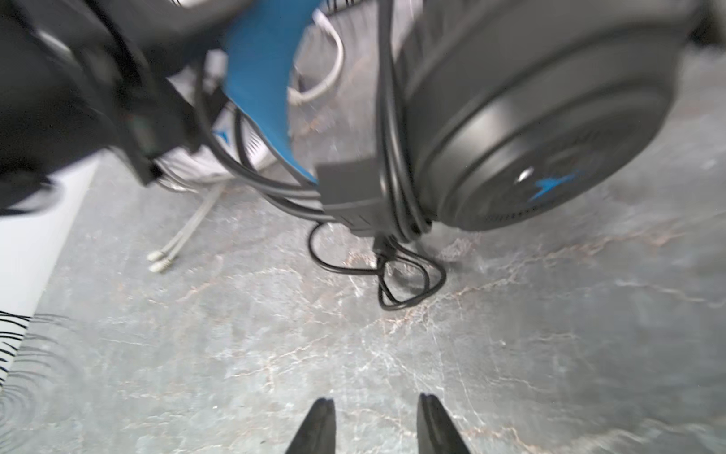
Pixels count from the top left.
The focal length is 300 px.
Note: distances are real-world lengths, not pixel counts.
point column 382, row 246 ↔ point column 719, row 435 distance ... 15.0 cm.
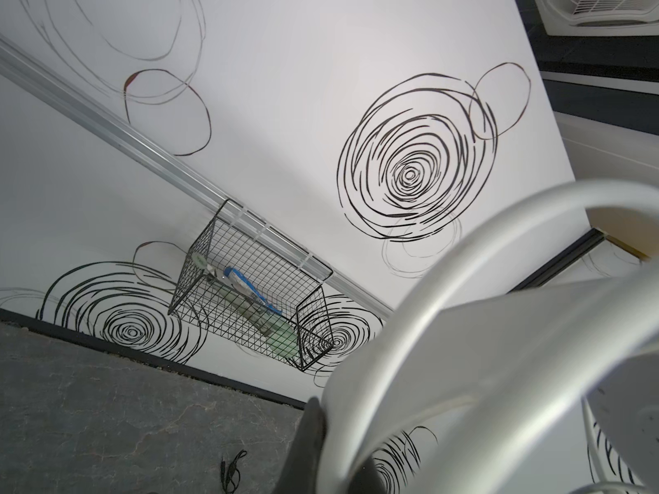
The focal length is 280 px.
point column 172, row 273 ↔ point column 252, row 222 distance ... 23.0 cm.
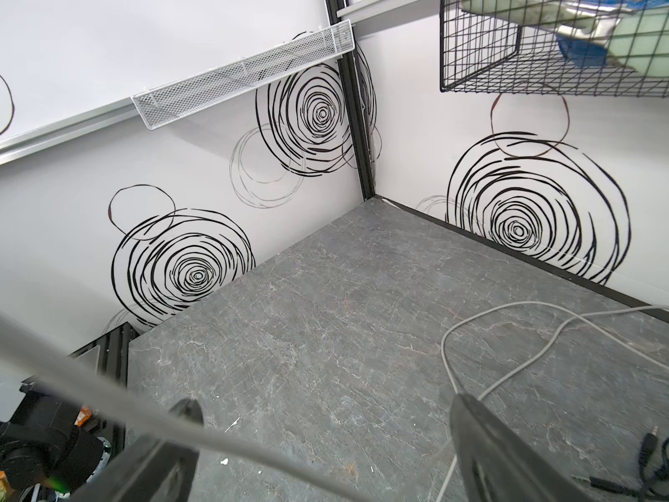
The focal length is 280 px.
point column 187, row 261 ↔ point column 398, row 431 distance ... 58.3 cm.
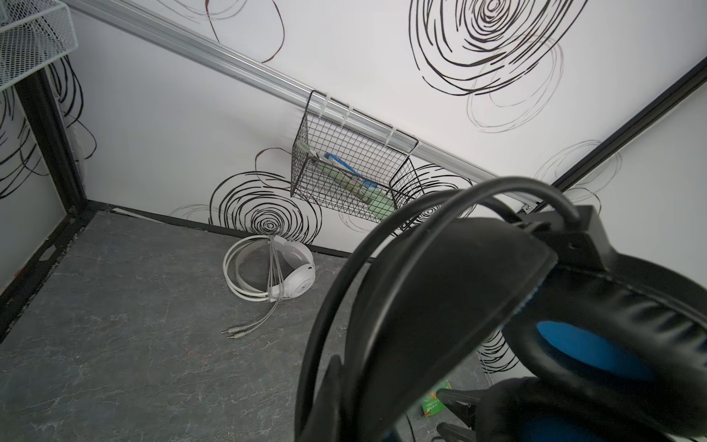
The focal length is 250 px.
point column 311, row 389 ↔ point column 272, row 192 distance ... 63.0 cm.
